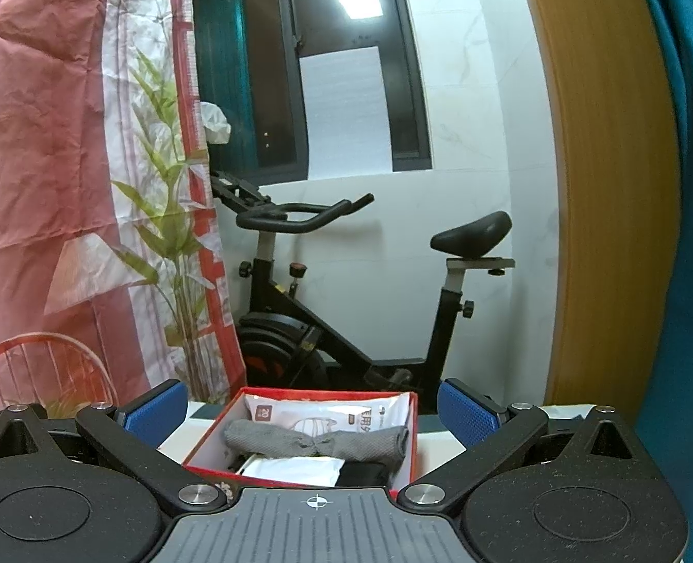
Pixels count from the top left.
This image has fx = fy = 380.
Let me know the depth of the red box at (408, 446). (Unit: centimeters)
49.2 cm

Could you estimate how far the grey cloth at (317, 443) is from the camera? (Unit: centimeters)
56.5 cm

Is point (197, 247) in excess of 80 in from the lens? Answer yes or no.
no

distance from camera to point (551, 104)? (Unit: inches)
26.3 in

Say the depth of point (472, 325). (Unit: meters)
1.390 m

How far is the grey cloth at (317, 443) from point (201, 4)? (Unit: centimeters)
200.0 cm

